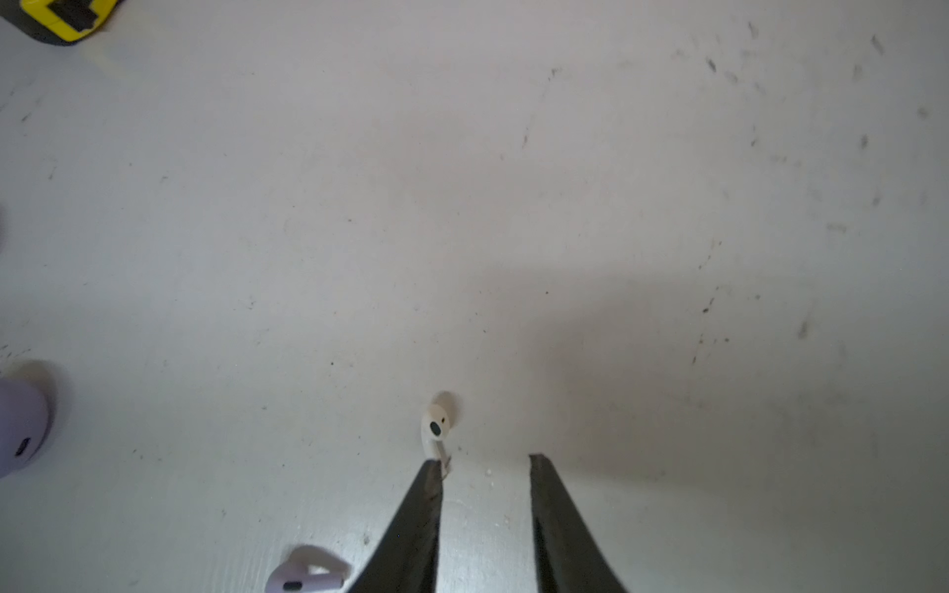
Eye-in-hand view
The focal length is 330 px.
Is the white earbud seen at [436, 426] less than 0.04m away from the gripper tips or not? Nope
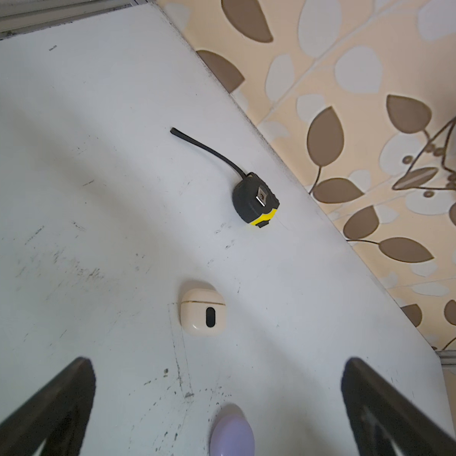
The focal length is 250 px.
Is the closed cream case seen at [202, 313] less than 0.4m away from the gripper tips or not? Yep
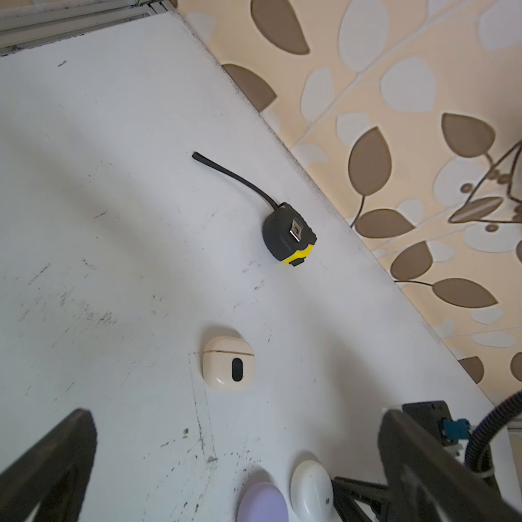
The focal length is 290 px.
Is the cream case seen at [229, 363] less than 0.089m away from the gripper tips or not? Nope
